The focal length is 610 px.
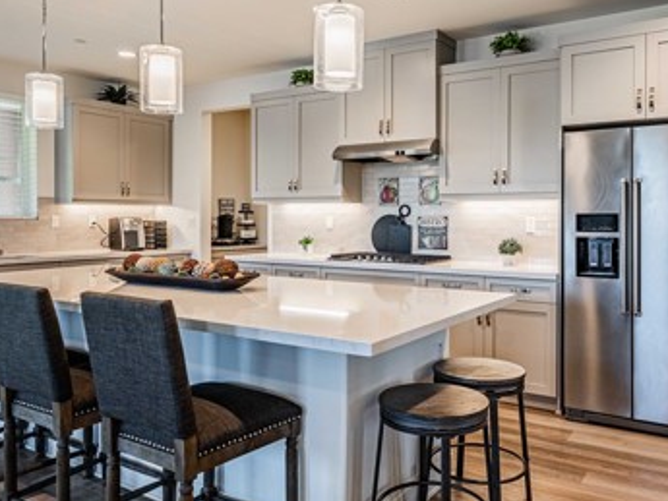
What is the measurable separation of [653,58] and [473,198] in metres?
1.58

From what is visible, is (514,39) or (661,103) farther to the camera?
(514,39)

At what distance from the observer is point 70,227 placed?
6120 millimetres

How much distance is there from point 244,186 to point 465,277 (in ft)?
15.2

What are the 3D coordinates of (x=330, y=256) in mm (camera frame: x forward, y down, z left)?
(5260, 43, 23)

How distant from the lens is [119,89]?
243 inches

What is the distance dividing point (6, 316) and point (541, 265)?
3.37 metres

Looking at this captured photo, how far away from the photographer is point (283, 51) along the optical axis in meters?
5.10

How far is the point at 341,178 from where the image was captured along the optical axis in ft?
16.8

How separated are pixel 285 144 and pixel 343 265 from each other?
4.46 feet

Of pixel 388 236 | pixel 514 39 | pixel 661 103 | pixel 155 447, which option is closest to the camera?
pixel 155 447

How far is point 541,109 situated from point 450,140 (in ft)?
2.31

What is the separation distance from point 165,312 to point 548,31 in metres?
3.72

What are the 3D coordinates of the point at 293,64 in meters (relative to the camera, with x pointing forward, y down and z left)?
(5.55, -1.72, 0.37)

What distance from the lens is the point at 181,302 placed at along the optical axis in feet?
8.26

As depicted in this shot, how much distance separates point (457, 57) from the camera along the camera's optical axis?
476 cm

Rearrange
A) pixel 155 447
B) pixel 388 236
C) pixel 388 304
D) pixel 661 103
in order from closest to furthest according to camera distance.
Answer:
pixel 155 447 < pixel 388 304 < pixel 661 103 < pixel 388 236

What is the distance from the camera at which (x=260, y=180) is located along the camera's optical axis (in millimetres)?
5640

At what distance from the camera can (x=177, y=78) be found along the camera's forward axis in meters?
2.75

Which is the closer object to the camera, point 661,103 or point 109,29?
point 661,103

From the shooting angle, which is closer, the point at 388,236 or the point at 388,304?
the point at 388,304

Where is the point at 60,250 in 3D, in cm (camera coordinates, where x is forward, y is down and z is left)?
(603, -1, 262)

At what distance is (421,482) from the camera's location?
2288 mm
